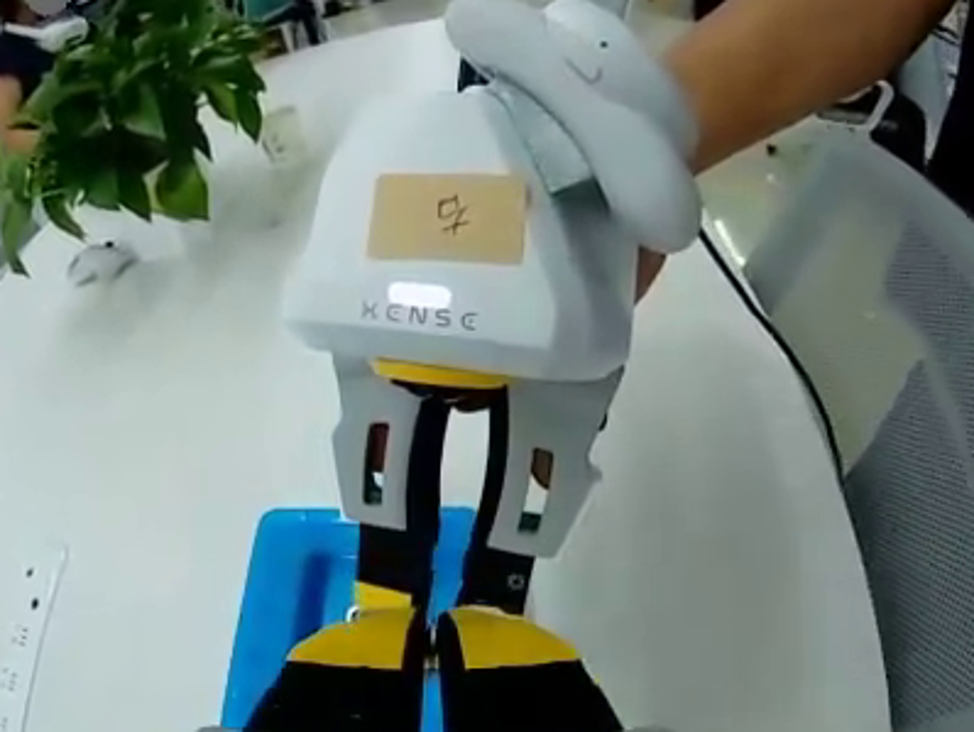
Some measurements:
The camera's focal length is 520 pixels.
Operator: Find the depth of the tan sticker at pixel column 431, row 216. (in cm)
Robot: 8.0
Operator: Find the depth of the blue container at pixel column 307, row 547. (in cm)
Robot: 28.7
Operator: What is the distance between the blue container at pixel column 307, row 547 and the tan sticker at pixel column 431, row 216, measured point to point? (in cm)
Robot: 25.3
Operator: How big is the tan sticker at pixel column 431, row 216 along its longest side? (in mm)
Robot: 24
